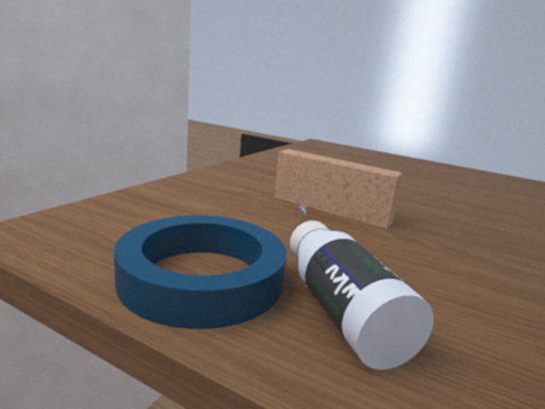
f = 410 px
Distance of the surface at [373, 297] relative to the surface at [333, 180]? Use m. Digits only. 0.22
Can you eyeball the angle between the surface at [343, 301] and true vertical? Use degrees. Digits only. 20
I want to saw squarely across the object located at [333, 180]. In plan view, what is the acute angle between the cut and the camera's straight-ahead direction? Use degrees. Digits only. 31
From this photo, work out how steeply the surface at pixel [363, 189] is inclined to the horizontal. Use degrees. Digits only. 90
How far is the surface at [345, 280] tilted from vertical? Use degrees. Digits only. 43
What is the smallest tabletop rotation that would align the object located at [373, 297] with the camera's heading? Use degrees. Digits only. 20
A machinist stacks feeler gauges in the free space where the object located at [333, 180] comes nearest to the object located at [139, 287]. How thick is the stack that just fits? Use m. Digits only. 0.13
